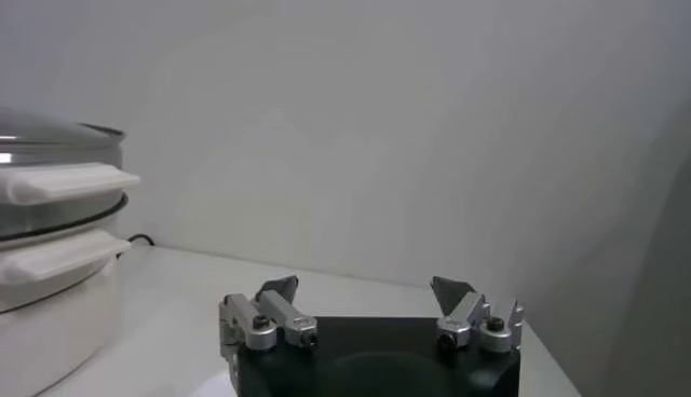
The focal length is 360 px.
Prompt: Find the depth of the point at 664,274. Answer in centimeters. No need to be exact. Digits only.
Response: 55

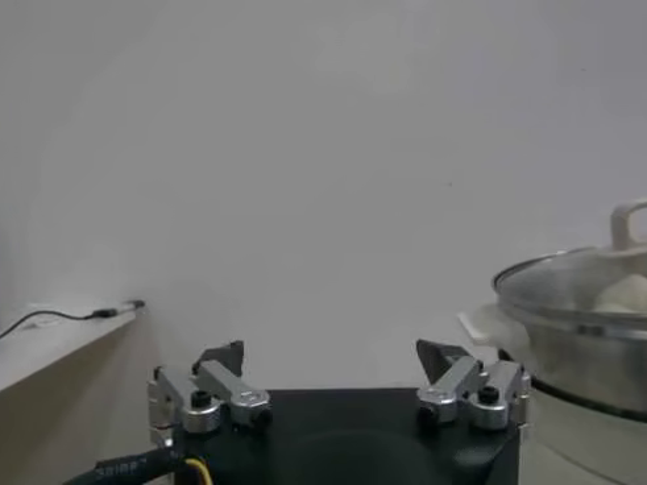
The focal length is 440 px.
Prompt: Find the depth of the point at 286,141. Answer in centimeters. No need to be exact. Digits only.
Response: 71

